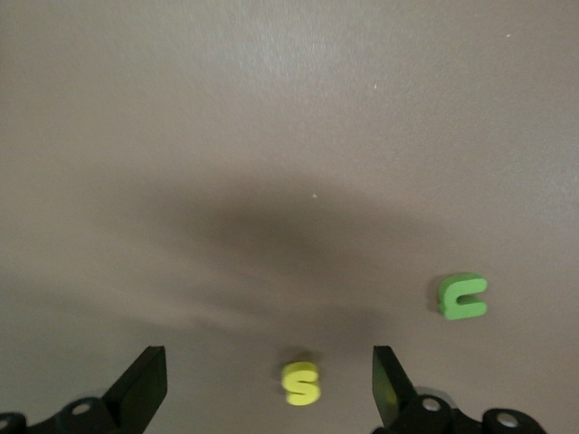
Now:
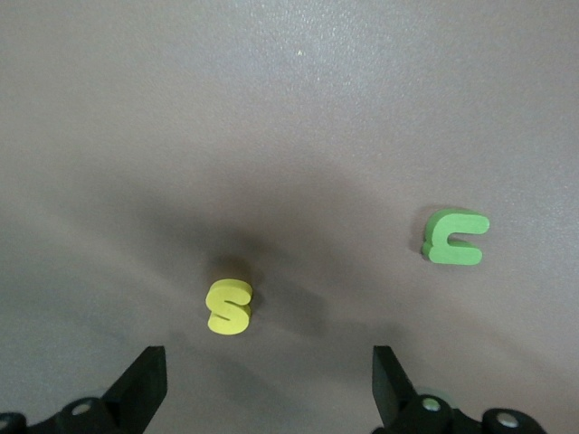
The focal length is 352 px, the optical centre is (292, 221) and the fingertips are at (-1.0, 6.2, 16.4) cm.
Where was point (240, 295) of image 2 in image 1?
[309, 374]
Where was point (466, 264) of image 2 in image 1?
[475, 316]
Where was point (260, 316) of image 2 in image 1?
[325, 384]
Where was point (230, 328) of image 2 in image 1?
[306, 400]
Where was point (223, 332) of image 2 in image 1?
[302, 404]
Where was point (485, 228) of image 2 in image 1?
[484, 287]
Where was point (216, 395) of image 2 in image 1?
out of view
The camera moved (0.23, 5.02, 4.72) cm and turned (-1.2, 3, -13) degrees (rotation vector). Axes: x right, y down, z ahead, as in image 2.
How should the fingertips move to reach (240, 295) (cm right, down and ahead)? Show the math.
Match in image 1: (309, 374)
Lens distortion: small
Corrected for the turn = (309, 374) rotated by (1.2, -3, 13) degrees = (257, 363)
Shift in y = 363 - 295 = 68 px
Pixels from centre = 363 - 221 = 142 px
Depth = (focal length * move down - pixels from centre * move ahead) / shift = (352 * 5.02 - 142 * 4.72) / 68 = (1767.04 - 670.24) / 68 = 1096.8 / 68 = 16.1 cm
Right of the camera = (x - centre x) * depth / focal length = (240 - 292) * 16.1 / 352 = -2.4 cm
Down from the camera = (y - centre y) * depth / focal length = (295 - 221) * 16.1 / 352 = 3.4 cm
From the fingertips = (right, down, depth) - fingertips = (-2.4, 3.4, 16.1) - (-1.0, 6.2, 16.4) = (-1.4, -2.8, -0.3) cm
Between the fingers? no
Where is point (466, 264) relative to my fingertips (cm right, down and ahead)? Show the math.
Match in image 1: (475, 316)
Lens distortion: small
Corrected for the turn = (475, 316) rotated by (1.2, -3, 13) degrees = (427, 342)
Shift in y = 342 - 264 = 78 px
Pixels from centre = 342 - 221 = 121 px
Depth = (focal length * move down - pixels from centre * move ahead) / shift = (352 * 5.02 - 121 * 4.72) / 78 = (1767.04 - 571.12) / 78 = 1195.92 / 78 = 15.3 cm
Right of the camera = (x - centre x) * depth / focal length = (466 - 292) * 15.3 / 352 = 7.6 cm
Down from the camera = (y - centre y) * depth / focal length = (264 - 221) * 15.3 / 352 = 1.9 cm
From the fingertips = (right, down, depth) - fingertips = (7.6, 1.9, 15.3) - (-1.0, 6.2, 16.4) = (8.6, -4.3, -1.1) cm
Between the fingers? no
